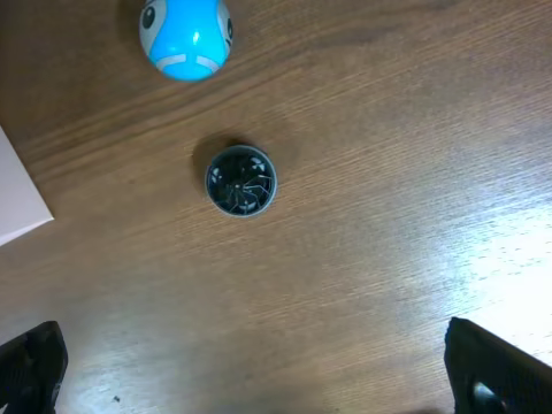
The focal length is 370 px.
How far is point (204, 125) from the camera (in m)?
0.289
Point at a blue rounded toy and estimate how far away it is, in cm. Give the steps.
Pixel: (185, 27)
Edges: (140, 40), (231, 40)
Span in the image = 231 - 140 = 91 px
Real span ≈ 5.7 cm
Distance from the camera = focal length * real span / span in the image = 370 * 5.7 / 91 = 23.2 cm
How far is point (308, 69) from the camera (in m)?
0.270
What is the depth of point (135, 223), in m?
0.314
